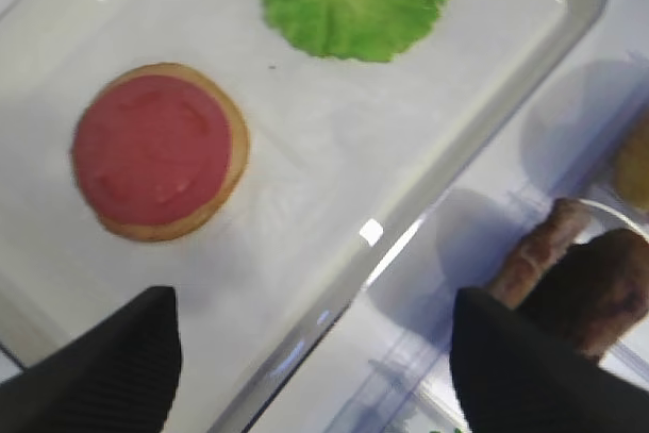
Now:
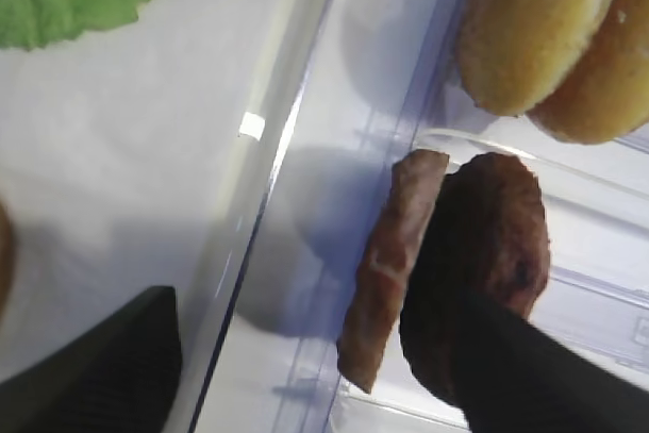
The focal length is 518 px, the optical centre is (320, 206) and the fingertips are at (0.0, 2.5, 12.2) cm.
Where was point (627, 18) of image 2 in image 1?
out of view
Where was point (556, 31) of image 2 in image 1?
out of view
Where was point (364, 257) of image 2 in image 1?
[511, 252]
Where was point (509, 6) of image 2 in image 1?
out of view
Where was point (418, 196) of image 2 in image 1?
[572, 220]
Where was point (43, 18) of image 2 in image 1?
[330, 40]
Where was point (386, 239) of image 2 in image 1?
[538, 239]
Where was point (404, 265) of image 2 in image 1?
[546, 260]
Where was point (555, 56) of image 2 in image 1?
out of view
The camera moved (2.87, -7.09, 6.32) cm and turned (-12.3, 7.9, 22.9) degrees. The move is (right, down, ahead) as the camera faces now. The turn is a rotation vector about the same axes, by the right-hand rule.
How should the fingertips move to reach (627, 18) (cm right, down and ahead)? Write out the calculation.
Same point in image 1: out of view, so can't triangulate
Depth ≈ 16.4 cm
Right of the camera = (x - centre x) × depth / focal length = (627 - 320) × 16.4 / 518 = 9.7 cm
Down from the camera = (y - centre y) × depth / focal length = (18 - 206) × 16.4 / 518 = -6.0 cm
From the fingertips = (right, down, depth) - fingertips = (9.7, -6.0, 16.4) - (0.0, 2.5, 12.2) = (9.7, -8.5, 4.2) cm
Between the fingers? no
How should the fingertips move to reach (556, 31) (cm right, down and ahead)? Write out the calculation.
Same point in image 1: out of view, so can't triangulate
Depth ≈ 15.7 cm
Right of the camera = (x - centre x) × depth / focal length = (556 - 320) × 15.7 / 518 = 7.2 cm
Down from the camera = (y - centre y) × depth / focal length = (31 - 206) × 15.7 / 518 = -5.3 cm
From the fingertips = (right, down, depth) - fingertips = (7.2, -5.3, 15.7) - (0.0, 2.5, 12.2) = (7.2, -7.8, 3.5) cm
Between the fingers? no
